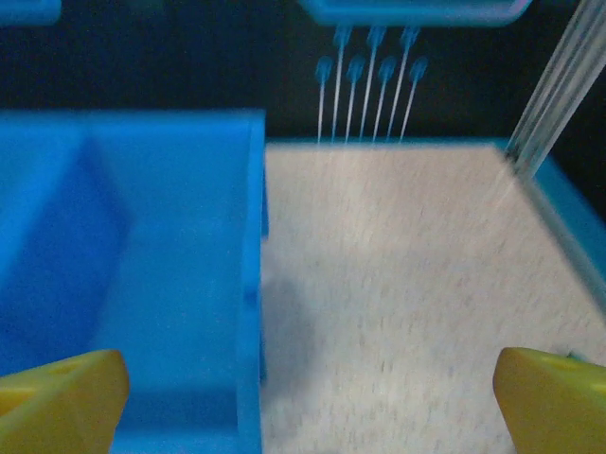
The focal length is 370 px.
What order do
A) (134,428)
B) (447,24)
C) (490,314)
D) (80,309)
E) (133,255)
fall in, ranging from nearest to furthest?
(134,428), (80,309), (490,314), (133,255), (447,24)

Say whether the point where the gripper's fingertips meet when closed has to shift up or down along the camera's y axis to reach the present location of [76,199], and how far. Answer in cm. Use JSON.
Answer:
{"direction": "up", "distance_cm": 5.9}

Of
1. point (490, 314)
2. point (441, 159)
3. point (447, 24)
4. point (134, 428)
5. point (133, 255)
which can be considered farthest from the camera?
point (441, 159)

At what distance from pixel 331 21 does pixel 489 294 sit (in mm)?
316

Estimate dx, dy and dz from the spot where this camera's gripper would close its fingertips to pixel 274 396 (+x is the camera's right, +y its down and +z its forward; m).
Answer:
(-0.024, 0.087, 0.177)

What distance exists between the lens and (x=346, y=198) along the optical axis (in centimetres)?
40.9

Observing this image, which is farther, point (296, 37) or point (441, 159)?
point (441, 159)

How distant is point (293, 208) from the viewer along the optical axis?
1.302 ft

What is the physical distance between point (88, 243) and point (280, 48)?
0.922 ft

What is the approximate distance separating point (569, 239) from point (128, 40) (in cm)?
50.8

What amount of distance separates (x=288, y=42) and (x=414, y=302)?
0.30 m

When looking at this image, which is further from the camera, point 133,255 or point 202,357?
point 133,255

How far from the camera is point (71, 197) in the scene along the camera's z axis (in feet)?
0.89

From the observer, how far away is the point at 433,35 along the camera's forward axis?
405 mm

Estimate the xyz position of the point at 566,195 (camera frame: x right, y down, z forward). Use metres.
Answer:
(0.317, -0.043, 0.443)

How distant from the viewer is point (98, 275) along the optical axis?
303mm

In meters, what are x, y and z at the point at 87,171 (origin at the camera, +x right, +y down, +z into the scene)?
(-0.175, -0.048, 0.297)

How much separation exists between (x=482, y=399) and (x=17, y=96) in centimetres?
56.5

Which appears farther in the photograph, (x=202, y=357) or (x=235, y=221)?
(x=235, y=221)

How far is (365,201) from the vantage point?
15.98 inches

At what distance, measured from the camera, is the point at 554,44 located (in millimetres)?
419

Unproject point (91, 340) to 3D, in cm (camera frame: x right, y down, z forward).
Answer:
(-16.7, 8.6, 28.8)

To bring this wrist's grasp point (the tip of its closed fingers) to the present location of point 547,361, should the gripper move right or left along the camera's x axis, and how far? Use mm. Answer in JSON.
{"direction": "right", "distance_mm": 51}

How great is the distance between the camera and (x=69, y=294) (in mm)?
263

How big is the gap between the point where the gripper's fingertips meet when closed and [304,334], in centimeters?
21.6

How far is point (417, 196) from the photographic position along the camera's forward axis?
413 millimetres

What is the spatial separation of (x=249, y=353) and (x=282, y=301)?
14.4 centimetres
